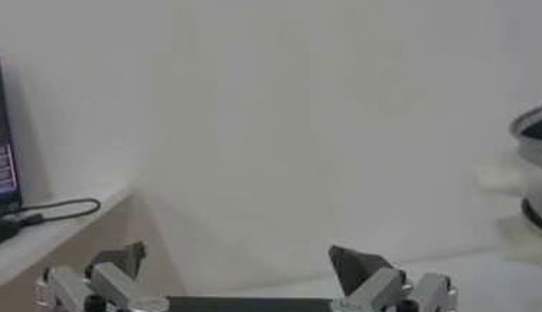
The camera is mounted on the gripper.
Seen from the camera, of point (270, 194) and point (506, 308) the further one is point (270, 194).
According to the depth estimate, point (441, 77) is 26.8 in from the camera.
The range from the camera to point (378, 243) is 28.6 in.
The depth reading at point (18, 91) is 30.1 in.
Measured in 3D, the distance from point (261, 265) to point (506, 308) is 13.2 in.
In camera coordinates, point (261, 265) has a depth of 29.6 in.
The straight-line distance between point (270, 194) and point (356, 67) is 8.9 in.
